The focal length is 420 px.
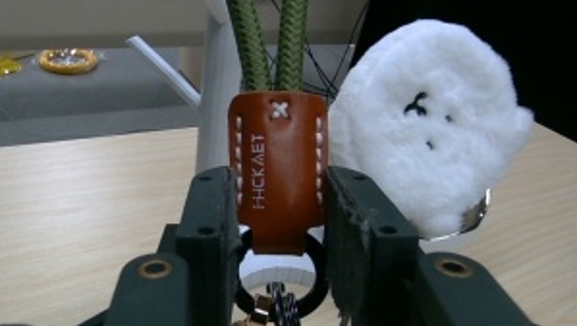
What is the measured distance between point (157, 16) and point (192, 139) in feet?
4.061

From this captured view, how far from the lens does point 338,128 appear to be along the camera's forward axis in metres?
0.274

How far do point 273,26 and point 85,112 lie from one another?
34.36 inches

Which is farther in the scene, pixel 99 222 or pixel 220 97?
pixel 99 222

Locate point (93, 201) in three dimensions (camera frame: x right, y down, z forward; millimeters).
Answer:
(-166, 33, 341)

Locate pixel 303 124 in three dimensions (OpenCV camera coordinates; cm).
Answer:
(0.3, -0.8, 8.4)

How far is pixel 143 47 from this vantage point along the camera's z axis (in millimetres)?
216

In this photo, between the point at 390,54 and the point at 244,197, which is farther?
the point at 390,54

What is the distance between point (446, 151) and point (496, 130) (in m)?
0.040

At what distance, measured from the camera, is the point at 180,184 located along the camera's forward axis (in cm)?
38.6

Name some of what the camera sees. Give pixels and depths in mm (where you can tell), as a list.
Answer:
- fluffy white plush (423, 124): 298 mm
- black ring (315, 292)
- white stand (217, 85): 208 mm
- green braided cord (251, 20)

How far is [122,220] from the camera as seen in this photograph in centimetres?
33.0

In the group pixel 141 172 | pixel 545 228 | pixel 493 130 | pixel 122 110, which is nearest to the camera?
pixel 493 130

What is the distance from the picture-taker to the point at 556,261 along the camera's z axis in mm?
403

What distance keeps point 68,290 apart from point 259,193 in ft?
0.796

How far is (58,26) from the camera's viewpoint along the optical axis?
4.524 feet

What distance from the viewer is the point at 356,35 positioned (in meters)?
1.963

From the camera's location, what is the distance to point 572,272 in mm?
393
